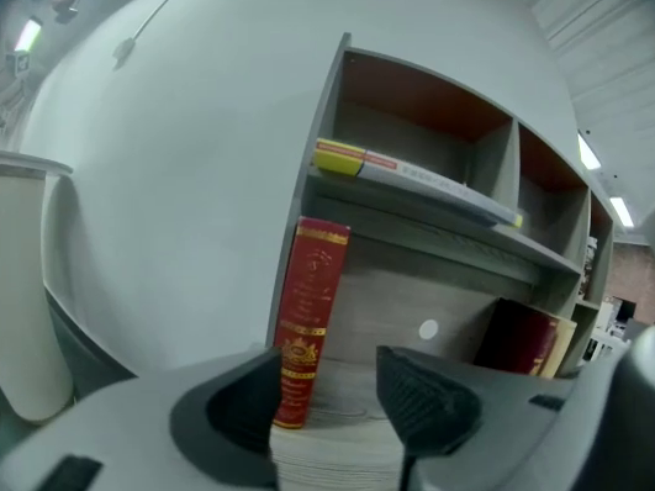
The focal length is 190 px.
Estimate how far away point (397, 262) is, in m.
0.36
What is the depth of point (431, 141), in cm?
32.7
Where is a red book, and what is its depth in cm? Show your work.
Location: (308, 313)
Edge pixels: (279, 318), (326, 329)
Apparent span = sqrt((326 - 279)^2 + (329 - 318)^2) = 48 px
Real span ≈ 4.9 cm
Distance from the camera = focal length * real span / apparent span = 190 * 4.9 / 48 = 19.4 cm
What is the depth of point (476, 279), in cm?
36.7
